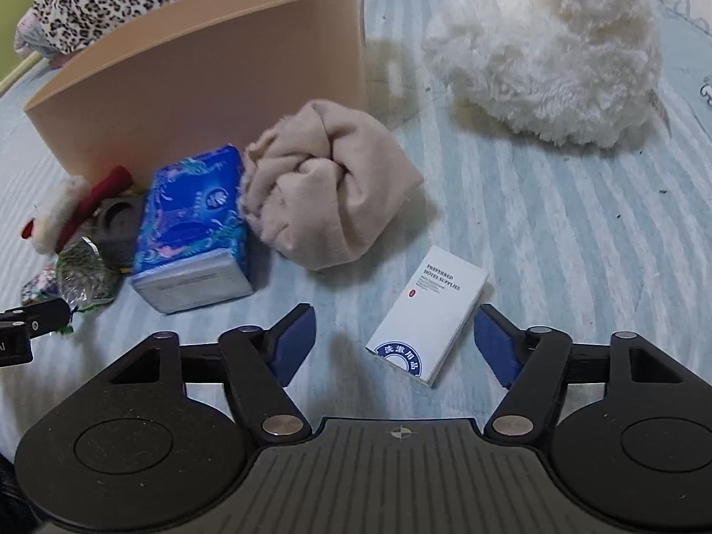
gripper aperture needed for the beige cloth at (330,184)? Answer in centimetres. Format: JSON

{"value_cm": 8.0}

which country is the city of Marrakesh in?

Morocco

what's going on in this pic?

A gripper is positioned around a small white box on a striped fabric surface, with a bunched cloth, a blue pack, a fluffy white item and a tan box or bin nearby.

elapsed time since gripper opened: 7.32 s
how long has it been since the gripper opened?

It has been 7.32 s since the gripper opened.

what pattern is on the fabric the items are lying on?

Pale blue and white stripes

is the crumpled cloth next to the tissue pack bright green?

No, it's beige-pink.

